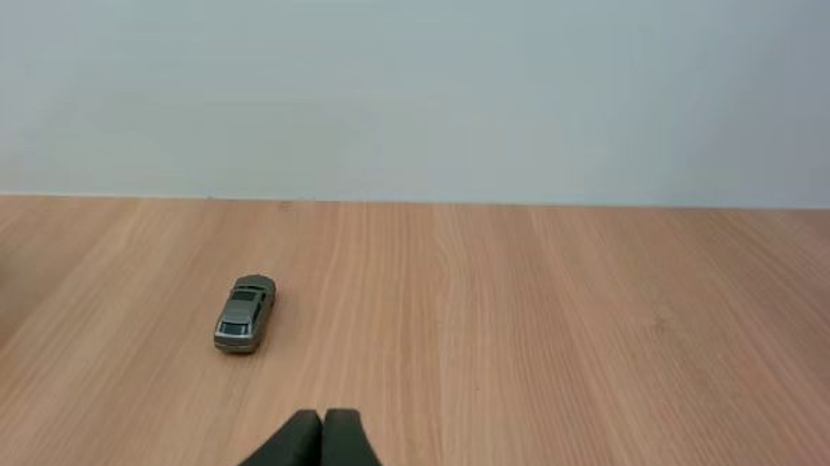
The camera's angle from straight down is 60 deg.
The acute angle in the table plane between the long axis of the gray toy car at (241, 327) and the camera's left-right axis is 88 deg.
